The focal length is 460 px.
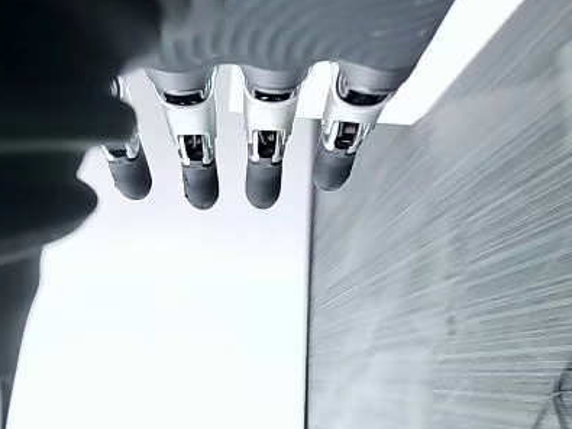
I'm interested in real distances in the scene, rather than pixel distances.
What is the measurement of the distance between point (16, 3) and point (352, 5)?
0.331 feet

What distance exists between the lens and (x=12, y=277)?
9.0cm

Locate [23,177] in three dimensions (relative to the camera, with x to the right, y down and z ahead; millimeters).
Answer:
(-59, -9, 98)

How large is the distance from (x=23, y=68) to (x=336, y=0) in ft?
0.320

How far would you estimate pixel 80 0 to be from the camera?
113mm

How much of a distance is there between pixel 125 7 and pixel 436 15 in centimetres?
11.6

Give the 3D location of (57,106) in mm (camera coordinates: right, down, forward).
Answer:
(-61, -29, 119)

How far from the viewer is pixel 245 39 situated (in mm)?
140

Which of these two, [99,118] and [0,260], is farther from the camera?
[99,118]

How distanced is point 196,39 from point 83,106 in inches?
1.86

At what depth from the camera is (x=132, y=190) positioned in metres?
0.220

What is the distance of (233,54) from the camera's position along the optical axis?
0.145 meters

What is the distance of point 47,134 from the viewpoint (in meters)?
0.101

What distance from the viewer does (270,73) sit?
16.0 cm

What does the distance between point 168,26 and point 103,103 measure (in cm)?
3.3

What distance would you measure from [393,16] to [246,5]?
0.210ft

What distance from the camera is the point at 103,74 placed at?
106mm

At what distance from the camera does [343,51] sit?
18.1 centimetres

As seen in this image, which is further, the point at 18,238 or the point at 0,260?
the point at 18,238

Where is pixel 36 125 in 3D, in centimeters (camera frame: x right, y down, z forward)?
(-6.0, -2.1, 10.6)
